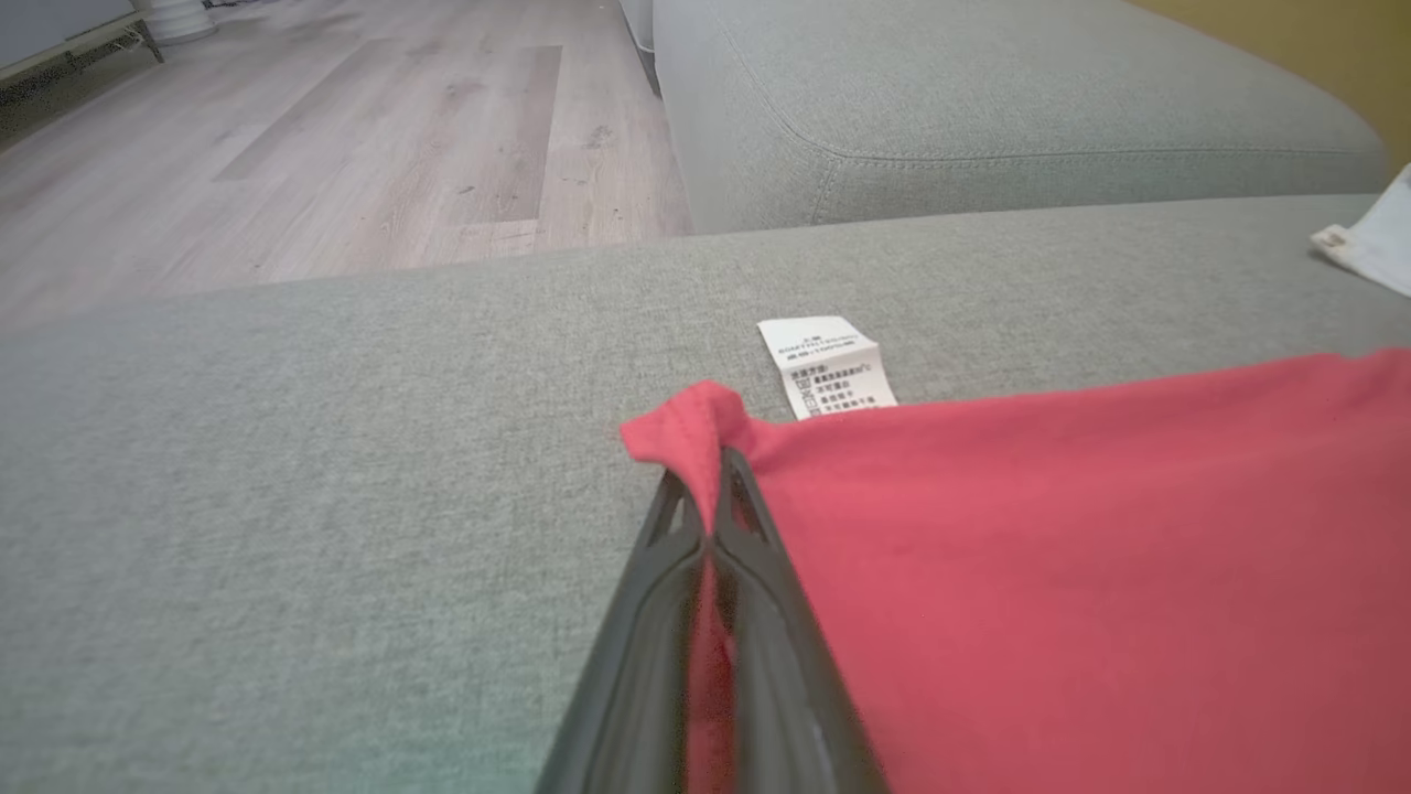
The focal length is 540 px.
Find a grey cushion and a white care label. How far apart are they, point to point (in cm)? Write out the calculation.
Grey cushion: at (277, 474), depth ≈ 13.3 cm
White care label: at (827, 365), depth ≈ 15.2 cm
Gap across the image ≈ 14.6 cm
Depth gap = 15.2 - 13.3 = 1.9 cm
Straight-line distance = √(gap across the image² + depth gap²) = √(14.6² + 1.9²) = 14.7 cm
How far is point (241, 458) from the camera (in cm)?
13.8
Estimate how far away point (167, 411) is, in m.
0.154
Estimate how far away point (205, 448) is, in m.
0.141
